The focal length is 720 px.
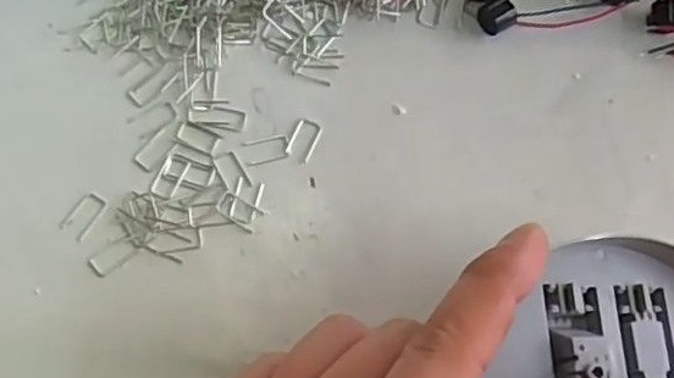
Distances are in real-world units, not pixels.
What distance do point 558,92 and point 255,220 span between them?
4.70 inches

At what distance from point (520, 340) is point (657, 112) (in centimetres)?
10.9

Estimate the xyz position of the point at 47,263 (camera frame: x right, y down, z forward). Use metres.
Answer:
(-0.096, 0.025, 0.237)

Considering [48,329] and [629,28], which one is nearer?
[48,329]

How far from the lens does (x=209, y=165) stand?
25.2 centimetres

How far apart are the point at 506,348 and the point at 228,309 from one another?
0.09m

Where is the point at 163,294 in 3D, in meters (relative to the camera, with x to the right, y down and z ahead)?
(-0.058, 0.035, 0.237)

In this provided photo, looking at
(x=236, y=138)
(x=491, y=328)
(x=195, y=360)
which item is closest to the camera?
(x=491, y=328)

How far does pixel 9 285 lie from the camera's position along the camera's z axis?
0.23 metres

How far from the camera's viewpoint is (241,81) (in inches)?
10.27

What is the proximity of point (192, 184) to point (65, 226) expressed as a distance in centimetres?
4.5

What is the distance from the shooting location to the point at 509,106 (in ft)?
0.87

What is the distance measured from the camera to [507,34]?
27.5 cm

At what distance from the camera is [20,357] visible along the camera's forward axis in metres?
0.23

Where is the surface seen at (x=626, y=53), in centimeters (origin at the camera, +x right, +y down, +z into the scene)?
(10.7, -5.0, 27.2)

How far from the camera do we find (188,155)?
0.827 ft

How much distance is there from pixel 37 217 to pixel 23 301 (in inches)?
1.12

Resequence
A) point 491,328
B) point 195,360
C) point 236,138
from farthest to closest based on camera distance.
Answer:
point 236,138
point 195,360
point 491,328

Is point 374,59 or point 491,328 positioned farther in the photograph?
point 374,59

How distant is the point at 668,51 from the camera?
0.891 ft

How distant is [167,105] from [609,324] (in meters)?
0.16

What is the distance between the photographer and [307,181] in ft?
0.82

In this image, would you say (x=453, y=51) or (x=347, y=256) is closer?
(x=347, y=256)
